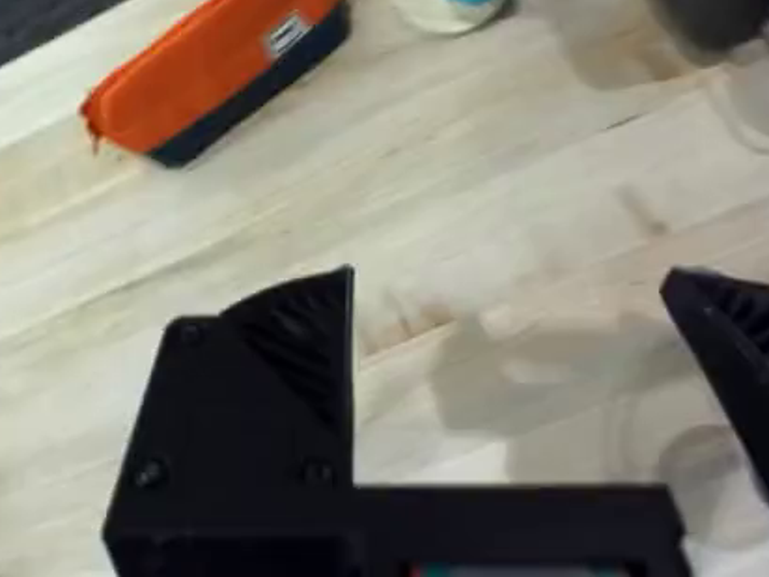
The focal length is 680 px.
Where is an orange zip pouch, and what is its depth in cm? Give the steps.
Pixel: (267, 28)
Endpoints: (185, 18), (256, 107)
Apparent size = √((256 - 185)² + (107 - 18)²) = 114 px
Real size ≈ 9.6 cm
Depth = focal length × real size / apparent size = 680 × 9.6 / 114 = 57.3 cm
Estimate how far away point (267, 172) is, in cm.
57.6
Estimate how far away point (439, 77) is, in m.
0.554
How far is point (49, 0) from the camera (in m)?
1.821
